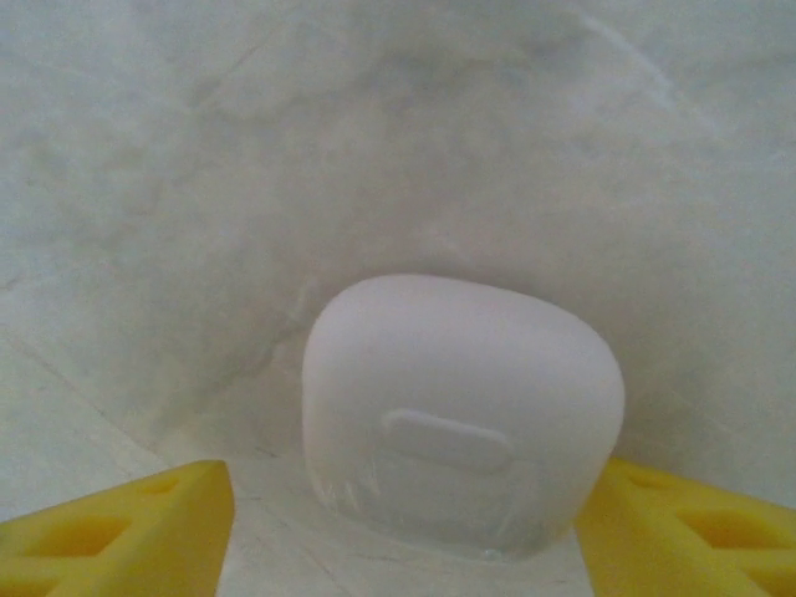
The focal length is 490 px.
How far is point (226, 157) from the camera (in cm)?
7.3
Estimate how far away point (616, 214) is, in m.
0.070
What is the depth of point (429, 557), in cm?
10.7
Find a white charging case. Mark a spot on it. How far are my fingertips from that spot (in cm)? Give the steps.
Where the fingertips would meet: at (400, 484), depth: about 9.3 cm
White charging case: at (465, 401), depth: about 6.9 cm
Ahead = object depth - fingertip depth = 6.9 - 9.3 = -2.4 cm
Right of the fingertips: about 0.9 cm
Down from the fingertips: about -2.1 cm
Total distance = sqrt(ahead^2 + right^2 + down^2) = sqrt((-2.4)^2 + 0.9^2 + (-2.1)^2) = 3.3 cm
